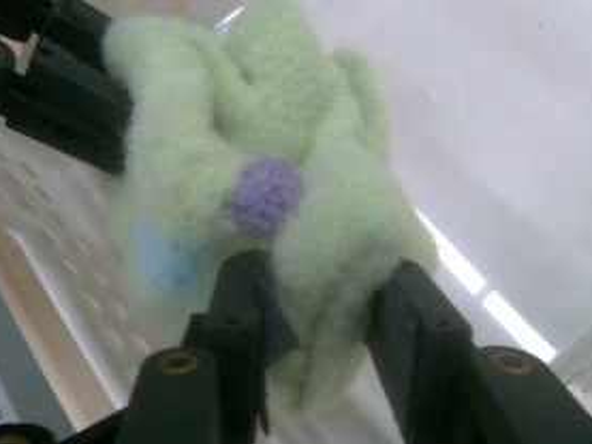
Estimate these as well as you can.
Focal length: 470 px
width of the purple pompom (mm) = 12
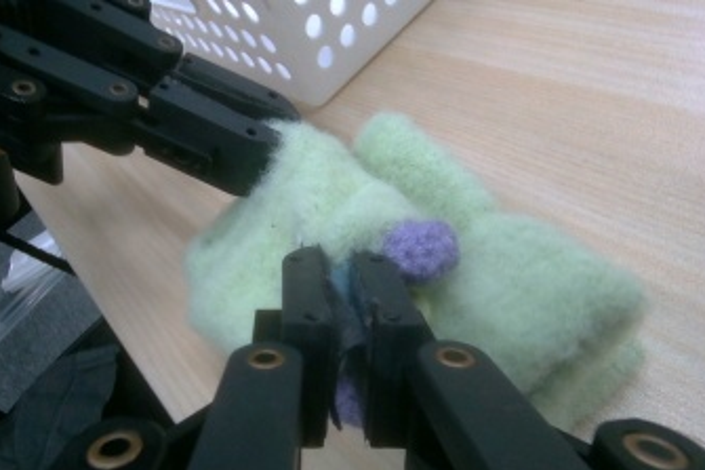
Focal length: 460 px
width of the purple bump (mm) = 16
